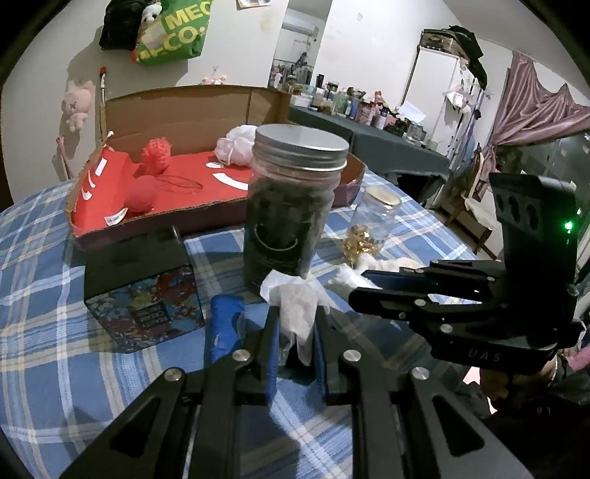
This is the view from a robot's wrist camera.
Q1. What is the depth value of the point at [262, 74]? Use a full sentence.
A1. In camera coordinates, the point at [262, 74] has a depth of 98.8 centimetres.

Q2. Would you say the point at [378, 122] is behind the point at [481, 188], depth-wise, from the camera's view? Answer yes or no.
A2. No.

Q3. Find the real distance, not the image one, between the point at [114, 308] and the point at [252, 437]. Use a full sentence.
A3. From the point at [114, 308] to the point at [252, 437] it is 10.9 centimetres.

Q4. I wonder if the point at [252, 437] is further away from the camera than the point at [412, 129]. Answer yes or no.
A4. No.

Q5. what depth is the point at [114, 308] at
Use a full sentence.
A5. Seen from the camera, the point at [114, 308] lies at a depth of 9.1 centimetres.

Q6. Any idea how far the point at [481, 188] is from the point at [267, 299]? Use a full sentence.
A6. The 3D distance between the point at [481, 188] and the point at [267, 299] comes to 275.0 centimetres.

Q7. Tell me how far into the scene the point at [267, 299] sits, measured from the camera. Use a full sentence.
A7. From where the picture was taken, the point at [267, 299] is about 13.0 centimetres away.

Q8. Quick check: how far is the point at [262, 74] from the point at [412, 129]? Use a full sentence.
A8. The 3D distance between the point at [262, 74] and the point at [412, 129] comes to 98.8 centimetres.

